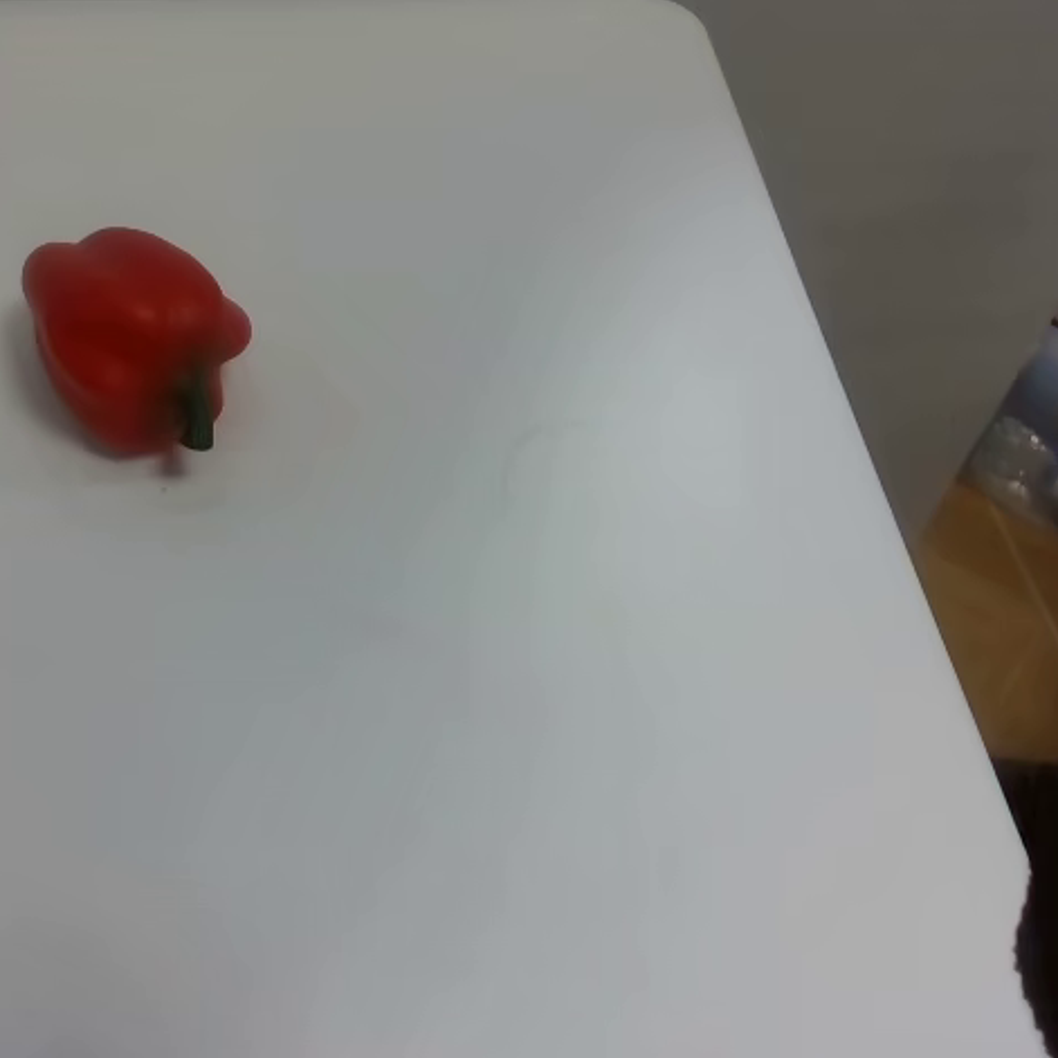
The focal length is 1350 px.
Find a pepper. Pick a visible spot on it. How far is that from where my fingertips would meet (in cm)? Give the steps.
Where the fingertips would meet: at (490, 878), depth ~ 12.0 cm
Pepper: at (135, 322), depth ~ 39.8 cm
Ahead = object depth - fingertip depth = 39.8 - 12.0 = 27.8 cm
Right of the fingertips ~ -9.3 cm
Down from the fingertips ~ -9.2 cm
Total distance = sqrt(ahead**2 + right**2 + down**2) = sqrt(27.8**2 + (-9.3)**2 + (-9.2)**2) = 30.7 cm
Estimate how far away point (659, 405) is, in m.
0.45
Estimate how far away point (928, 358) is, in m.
1.01
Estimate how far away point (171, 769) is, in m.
0.36
